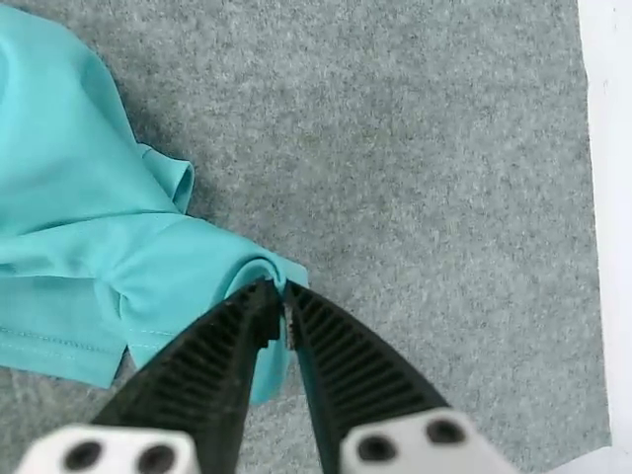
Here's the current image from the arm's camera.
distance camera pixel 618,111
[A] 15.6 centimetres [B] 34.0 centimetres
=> B
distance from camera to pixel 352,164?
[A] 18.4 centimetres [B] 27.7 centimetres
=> B
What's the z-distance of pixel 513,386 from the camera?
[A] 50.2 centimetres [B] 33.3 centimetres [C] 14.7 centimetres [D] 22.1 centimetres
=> B
